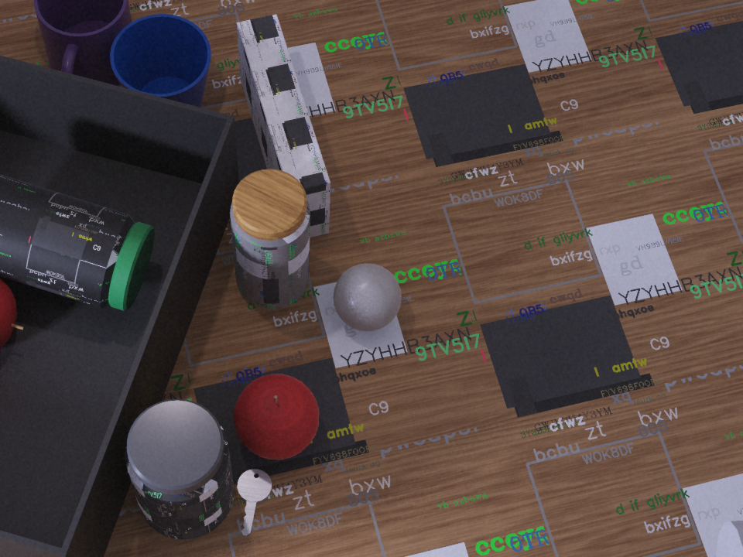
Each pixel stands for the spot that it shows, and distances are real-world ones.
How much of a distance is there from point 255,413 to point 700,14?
60.1 cm

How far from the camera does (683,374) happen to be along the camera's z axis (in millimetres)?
1255

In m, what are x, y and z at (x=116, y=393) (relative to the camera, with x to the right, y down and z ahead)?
(-0.209, 0.094, 1.223)

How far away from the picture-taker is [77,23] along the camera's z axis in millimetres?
1385

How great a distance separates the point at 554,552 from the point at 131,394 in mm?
356

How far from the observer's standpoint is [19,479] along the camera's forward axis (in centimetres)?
118.7

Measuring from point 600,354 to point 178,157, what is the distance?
15.67 inches

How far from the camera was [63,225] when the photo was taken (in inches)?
46.60

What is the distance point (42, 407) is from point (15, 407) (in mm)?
22

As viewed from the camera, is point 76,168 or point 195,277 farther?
point 76,168

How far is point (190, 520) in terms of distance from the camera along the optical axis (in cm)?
112.7

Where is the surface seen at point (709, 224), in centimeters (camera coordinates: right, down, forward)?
(29.9, -4.8, 132.2)

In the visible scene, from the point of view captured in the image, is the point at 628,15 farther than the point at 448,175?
Yes

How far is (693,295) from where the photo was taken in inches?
50.76

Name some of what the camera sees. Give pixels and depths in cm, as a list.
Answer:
- jar (271, 238): 115.5 cm
- ball (367, 297): 121.5 cm

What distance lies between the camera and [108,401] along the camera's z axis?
4.002ft

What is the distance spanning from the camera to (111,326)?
125.0cm

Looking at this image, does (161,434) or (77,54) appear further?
(77,54)
